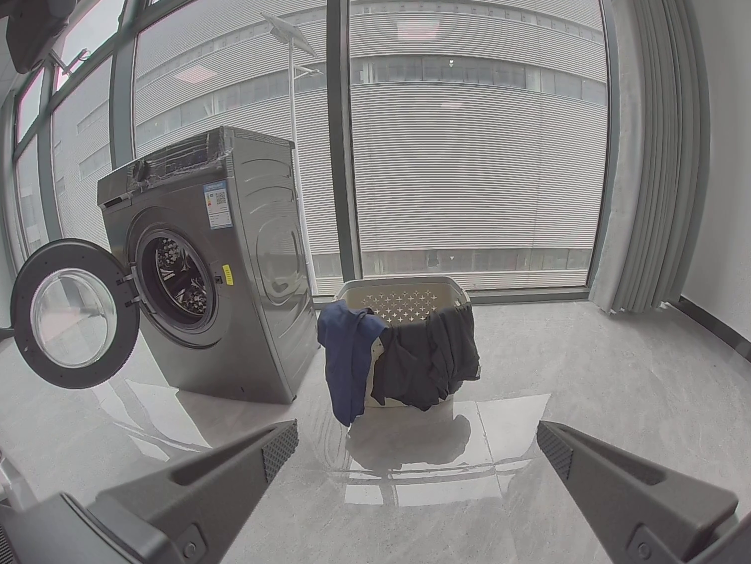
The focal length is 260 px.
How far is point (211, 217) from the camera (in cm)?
51.3
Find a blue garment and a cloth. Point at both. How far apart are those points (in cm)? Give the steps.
Blue garment: pixel (345, 332), depth ~ 60.8 cm
Cloth: pixel (428, 358), depth ~ 66.0 cm
Offset in the image plane ~ 21.6 cm
Depth offset = 66.0 - 60.8 = 5.2 cm
Distance = sqrt(offset in the image plane**2 + depth offset**2) = sqrt(21.6**2 + 5.2**2) = 22.2 cm
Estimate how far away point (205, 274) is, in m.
0.58
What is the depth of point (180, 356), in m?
0.70
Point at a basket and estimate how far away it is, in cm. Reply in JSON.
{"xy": [401, 300], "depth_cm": 89.6}
